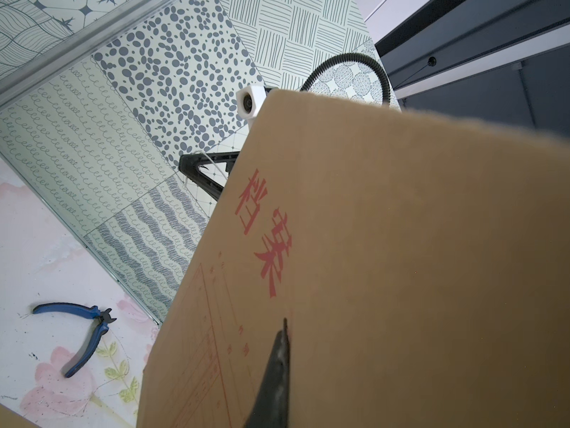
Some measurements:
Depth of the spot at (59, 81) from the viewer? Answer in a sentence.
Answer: Measured from the camera, the spot at (59, 81) is 58.8 centimetres away.
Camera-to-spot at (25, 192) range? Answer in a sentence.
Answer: In camera coordinates, the spot at (25, 192) has a depth of 53.6 centimetres.
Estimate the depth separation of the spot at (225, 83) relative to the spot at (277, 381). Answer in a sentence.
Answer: How much farther the spot at (225, 83) is than the spot at (277, 381) from the camera: 58.0 centimetres.
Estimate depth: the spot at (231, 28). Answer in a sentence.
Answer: In camera coordinates, the spot at (231, 28) has a depth of 62.7 centimetres.
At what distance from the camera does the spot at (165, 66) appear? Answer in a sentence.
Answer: The camera is separated from the spot at (165, 66) by 62.0 centimetres.
